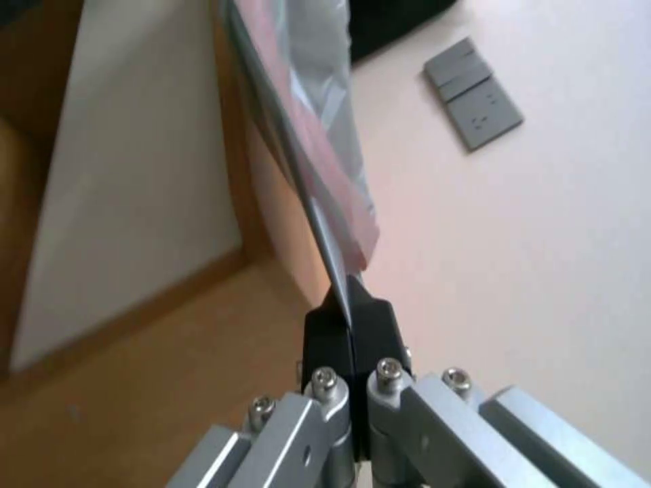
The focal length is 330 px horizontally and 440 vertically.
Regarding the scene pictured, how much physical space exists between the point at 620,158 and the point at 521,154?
11.5 cm

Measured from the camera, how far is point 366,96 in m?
0.611

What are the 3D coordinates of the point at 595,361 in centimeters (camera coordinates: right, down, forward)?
(30.3, 9.7, 37.1)

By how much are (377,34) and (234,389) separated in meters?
0.575

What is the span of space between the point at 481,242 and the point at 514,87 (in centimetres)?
21.5

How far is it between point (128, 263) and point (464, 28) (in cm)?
62.6

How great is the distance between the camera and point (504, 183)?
47.6cm

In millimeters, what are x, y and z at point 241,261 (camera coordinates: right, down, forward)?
(-41, 5, 161)

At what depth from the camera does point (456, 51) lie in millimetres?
579

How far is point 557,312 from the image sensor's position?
0.399 meters

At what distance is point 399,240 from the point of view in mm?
494

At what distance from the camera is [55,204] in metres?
0.227

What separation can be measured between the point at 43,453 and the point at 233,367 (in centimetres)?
14.3

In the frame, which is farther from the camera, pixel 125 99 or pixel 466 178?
pixel 466 178

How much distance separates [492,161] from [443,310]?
19.1 centimetres

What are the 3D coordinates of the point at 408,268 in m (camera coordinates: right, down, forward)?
(0.117, 0.023, 0.474)

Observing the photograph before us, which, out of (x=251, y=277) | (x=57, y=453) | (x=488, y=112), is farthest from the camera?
(x=488, y=112)

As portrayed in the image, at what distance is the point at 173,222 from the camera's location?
0.606 ft

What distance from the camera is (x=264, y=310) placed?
18.4 centimetres

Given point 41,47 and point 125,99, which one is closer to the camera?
point 125,99

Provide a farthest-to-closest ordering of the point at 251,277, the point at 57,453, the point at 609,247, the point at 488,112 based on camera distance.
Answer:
the point at 488,112, the point at 609,247, the point at 57,453, the point at 251,277

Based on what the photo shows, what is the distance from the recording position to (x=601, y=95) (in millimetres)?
474
